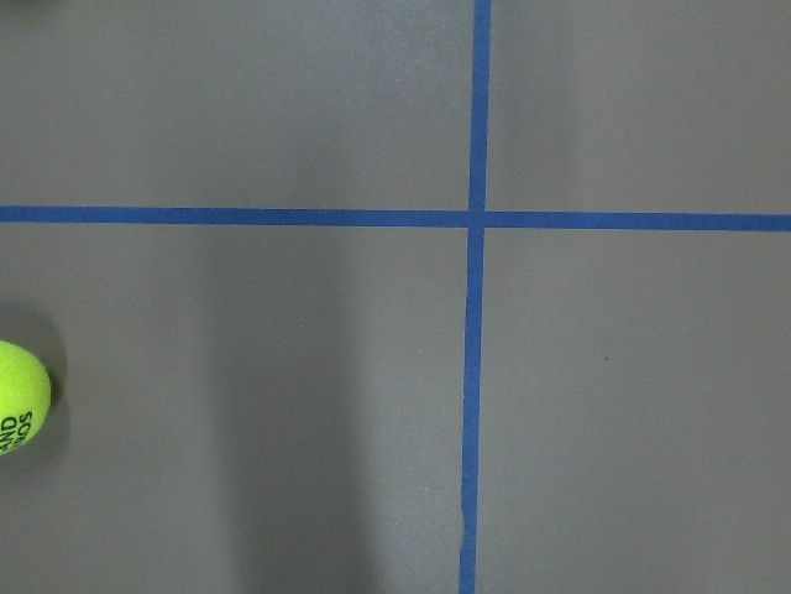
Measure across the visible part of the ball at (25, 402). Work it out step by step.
True size ≈ 5.2 cm
Endpoints: (25, 350), (25, 442)
Size in the image = 442 - 350 = 92 px
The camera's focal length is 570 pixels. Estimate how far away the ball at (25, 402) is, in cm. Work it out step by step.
Depth = focal length × true size / size in the image = 570 × 5.2 / 92 = 32.2 cm
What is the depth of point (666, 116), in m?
0.343
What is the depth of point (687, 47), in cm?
34.0
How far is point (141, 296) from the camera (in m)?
0.358
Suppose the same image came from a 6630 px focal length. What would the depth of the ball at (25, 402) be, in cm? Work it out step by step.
Depth = focal length × true size / size in the image = 6630 × 5.2 / 92 = 374.7 cm
